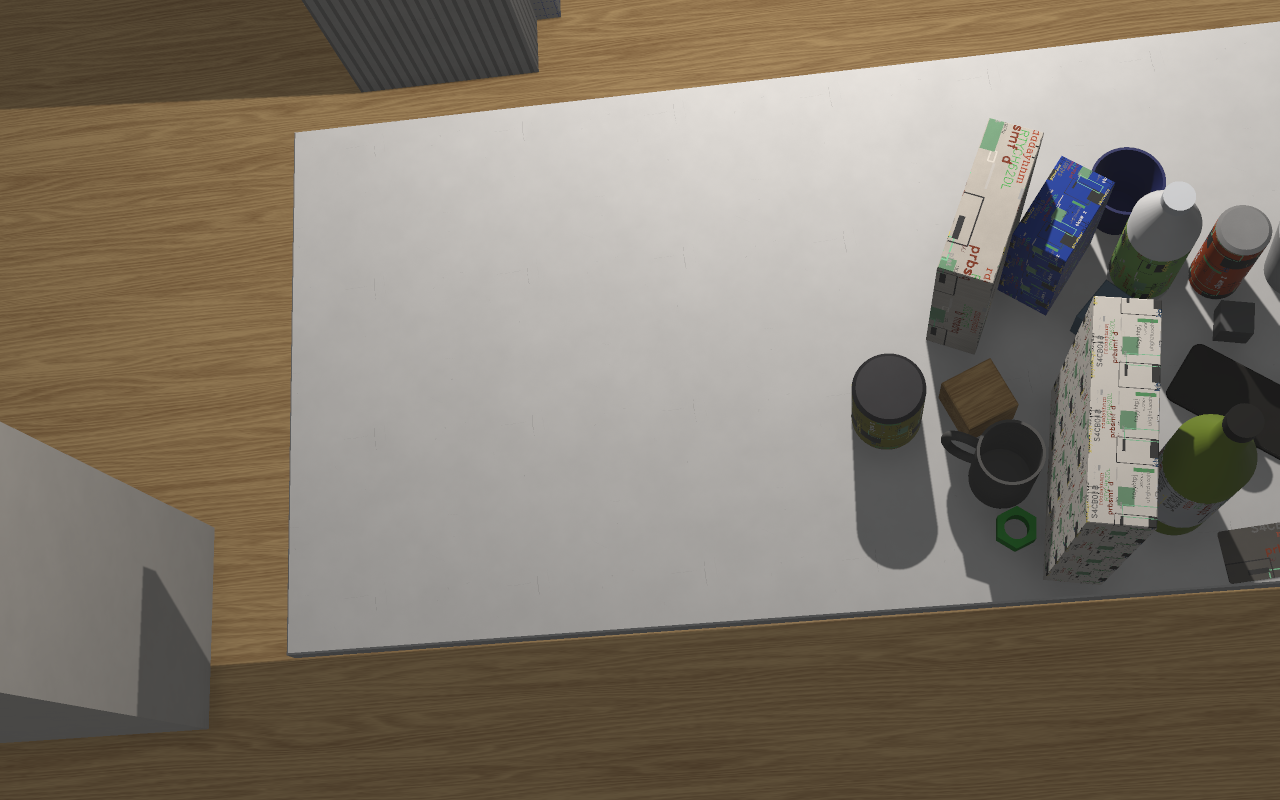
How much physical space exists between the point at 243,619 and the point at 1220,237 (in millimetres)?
1788

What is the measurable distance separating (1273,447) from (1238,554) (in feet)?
0.384

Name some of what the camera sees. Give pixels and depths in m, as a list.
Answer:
- box [1104,442]: 1.269 m
- mug [1003,459]: 1.564 m

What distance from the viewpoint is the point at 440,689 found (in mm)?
2533

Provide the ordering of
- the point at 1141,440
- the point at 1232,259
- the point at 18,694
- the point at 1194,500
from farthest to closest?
1. the point at 18,694
2. the point at 1232,259
3. the point at 1194,500
4. the point at 1141,440

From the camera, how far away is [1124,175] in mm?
1602

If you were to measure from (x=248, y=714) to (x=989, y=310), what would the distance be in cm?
155.3

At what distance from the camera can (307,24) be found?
2939 mm

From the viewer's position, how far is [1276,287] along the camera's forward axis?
5.152 ft

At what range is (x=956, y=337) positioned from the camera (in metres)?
1.573

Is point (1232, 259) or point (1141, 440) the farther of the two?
point (1232, 259)

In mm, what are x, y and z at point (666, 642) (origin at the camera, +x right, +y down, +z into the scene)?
(44, 406, 2505)

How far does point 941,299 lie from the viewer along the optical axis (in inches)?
58.48

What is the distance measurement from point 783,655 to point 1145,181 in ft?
3.746

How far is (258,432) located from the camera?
2.709 metres

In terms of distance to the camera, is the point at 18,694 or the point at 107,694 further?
the point at 107,694

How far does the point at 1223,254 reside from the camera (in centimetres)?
148.0

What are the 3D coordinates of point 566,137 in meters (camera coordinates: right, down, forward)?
(-0.085, -0.305, 1.741)
